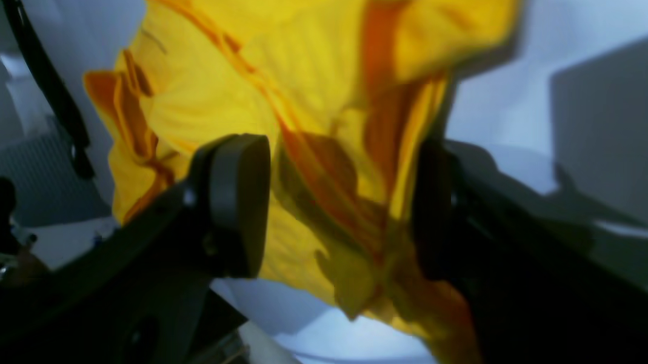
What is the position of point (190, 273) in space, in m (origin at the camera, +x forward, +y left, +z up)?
(0.081, 0.032, -0.022)

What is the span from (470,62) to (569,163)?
0.04 m

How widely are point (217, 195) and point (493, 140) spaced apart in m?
0.09

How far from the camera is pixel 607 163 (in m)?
0.09

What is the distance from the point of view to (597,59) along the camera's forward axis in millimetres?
81

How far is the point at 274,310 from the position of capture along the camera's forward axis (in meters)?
0.28

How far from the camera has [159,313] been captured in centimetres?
7.2

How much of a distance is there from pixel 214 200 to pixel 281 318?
225 mm

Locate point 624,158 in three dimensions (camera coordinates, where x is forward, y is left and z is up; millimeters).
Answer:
(84, -79, 6)

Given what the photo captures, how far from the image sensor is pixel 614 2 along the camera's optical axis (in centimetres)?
7.5

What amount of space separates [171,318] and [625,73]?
0.12 meters

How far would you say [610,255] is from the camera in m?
0.09

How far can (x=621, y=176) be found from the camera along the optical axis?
3.38 inches

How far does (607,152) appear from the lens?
8.6 centimetres

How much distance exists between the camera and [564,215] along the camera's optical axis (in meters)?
0.10

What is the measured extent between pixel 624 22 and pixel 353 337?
0.639ft

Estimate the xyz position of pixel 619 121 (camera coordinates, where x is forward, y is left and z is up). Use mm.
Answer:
(82, -76, 16)

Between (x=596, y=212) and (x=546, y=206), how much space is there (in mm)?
13
